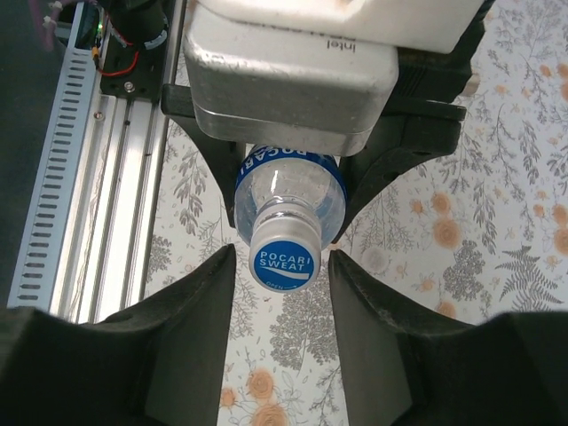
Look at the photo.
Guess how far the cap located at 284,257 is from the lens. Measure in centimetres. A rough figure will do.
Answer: 14 centimeters.
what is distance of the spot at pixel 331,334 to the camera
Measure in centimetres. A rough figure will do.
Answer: 41 centimeters.
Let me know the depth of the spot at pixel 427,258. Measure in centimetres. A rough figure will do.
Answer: 46 centimeters.
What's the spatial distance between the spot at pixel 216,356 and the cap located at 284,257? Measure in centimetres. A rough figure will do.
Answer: 5 centimeters.
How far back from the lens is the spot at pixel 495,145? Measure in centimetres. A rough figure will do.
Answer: 53 centimeters.
